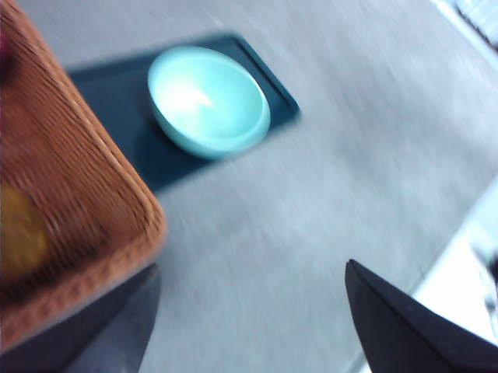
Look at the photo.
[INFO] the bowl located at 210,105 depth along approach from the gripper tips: 31.8 cm.
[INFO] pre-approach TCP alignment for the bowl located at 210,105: 5.3 cm to the left, 1.6 cm up.
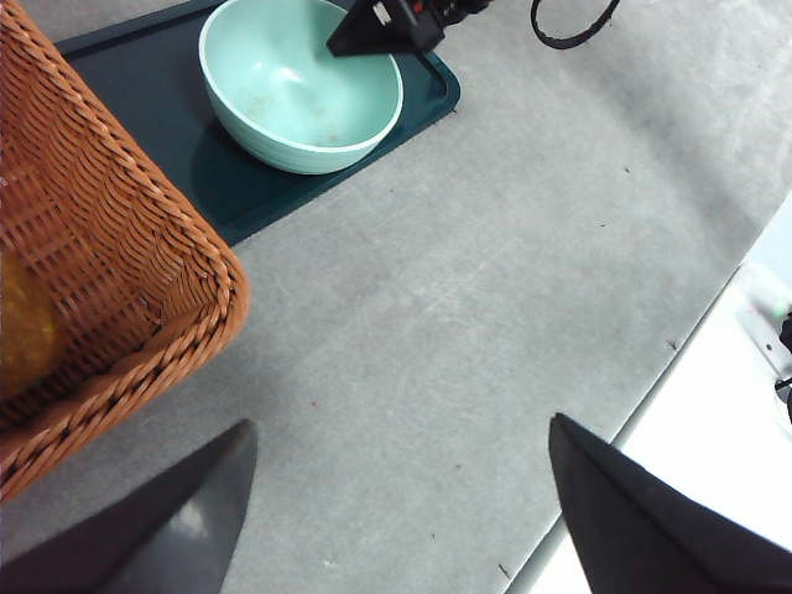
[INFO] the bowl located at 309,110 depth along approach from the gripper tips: 30.7 cm.
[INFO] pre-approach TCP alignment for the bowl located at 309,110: 6.7 cm to the left, 5.6 cm up.
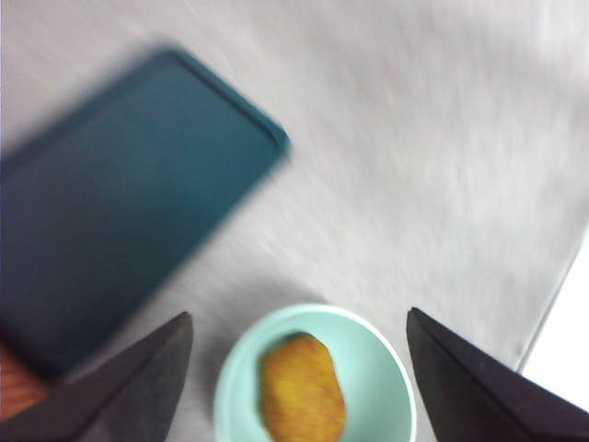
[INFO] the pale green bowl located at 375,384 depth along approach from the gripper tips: 12.9 cm.
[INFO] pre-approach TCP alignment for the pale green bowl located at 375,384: 5.0 cm to the right, 13.8 cm down.
